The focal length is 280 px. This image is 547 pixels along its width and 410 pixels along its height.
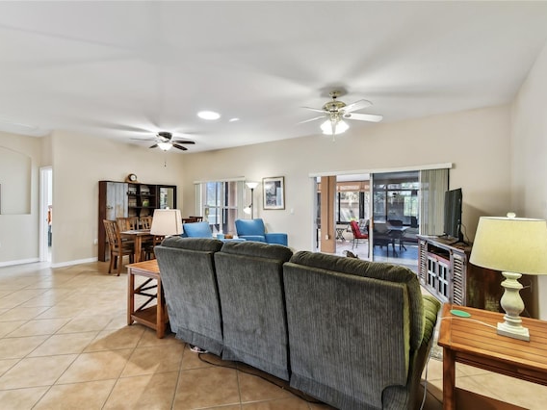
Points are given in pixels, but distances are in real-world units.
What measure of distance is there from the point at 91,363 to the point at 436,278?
3993 mm

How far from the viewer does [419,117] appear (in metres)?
4.46

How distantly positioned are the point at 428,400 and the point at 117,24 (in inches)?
136

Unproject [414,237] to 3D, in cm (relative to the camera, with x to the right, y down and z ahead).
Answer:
(254, 58, 506)

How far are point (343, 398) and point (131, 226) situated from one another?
5.31m

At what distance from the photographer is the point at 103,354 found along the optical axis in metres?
2.25

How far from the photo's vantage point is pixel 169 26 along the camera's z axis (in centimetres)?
214

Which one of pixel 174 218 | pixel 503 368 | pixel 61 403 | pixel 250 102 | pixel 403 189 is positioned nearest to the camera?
pixel 503 368

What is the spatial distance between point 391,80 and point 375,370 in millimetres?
2854

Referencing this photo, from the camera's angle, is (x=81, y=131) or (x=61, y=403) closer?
(x=61, y=403)

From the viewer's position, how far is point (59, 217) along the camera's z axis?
524 cm

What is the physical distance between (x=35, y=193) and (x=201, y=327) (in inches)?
224

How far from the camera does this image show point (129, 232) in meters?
4.79

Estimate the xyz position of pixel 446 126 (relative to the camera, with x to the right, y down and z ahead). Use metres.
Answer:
(2.62, -1.19, 4.27)

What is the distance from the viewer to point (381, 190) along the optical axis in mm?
5036

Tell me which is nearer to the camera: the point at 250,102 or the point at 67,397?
the point at 67,397

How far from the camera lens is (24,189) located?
18.2 feet

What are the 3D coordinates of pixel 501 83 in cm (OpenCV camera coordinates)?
(257, -138, 319)

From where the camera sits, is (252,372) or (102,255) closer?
(252,372)

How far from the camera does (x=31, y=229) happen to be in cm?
560

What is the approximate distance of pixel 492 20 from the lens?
83.7 inches

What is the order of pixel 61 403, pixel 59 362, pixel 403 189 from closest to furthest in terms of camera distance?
pixel 61 403 → pixel 59 362 → pixel 403 189

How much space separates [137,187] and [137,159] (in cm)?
67
